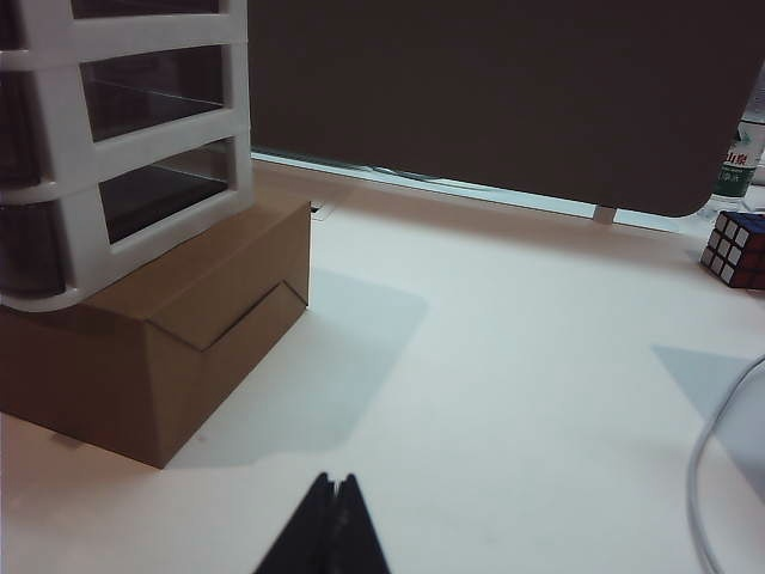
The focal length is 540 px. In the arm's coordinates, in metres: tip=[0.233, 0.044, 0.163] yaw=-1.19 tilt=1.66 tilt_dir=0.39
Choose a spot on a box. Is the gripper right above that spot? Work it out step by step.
Box: pixel (157, 347)
Going straight down, the gripper lands: below the image
Error right in the image ≈ -0.091 m
Error up in the image ≈ 0.139 m
Image right, in the arm's axes = (cos(yaw), sin(yaw)) = (cos(-1.19), sin(-1.19)) = (0.372, -0.928)
Image up, in the arm's axes = (-sin(yaw), cos(yaw)) = (0.928, 0.372)
Move = error right * image right + error up * image up = -0.091 * (0.372, -0.928) + 0.139 * (0.928, 0.372) = (0.095, 0.136) m
Goal = tip + move = (0.233, 0.044) + (0.095, 0.136) = (0.328, 0.180) m
Length of the move = sqrt(0.095^2 + 0.136^2) = 0.166 m
Lined up (within 0.02 m)? 0.166 >= 0.02, so no
